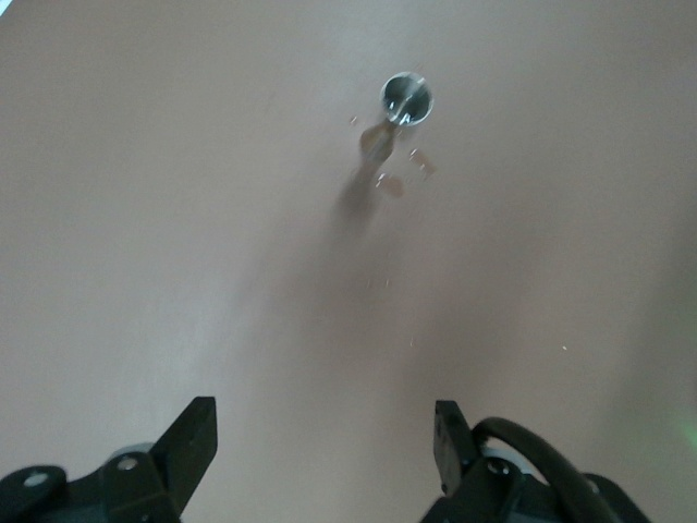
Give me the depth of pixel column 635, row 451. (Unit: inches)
~21.3 inches
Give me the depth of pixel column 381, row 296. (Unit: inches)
~19.3 inches
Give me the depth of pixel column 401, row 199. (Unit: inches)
~19.8 inches
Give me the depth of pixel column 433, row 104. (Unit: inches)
~20.5 inches
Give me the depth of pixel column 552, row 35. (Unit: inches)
~22.1 inches
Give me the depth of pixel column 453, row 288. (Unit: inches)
~20.0 inches
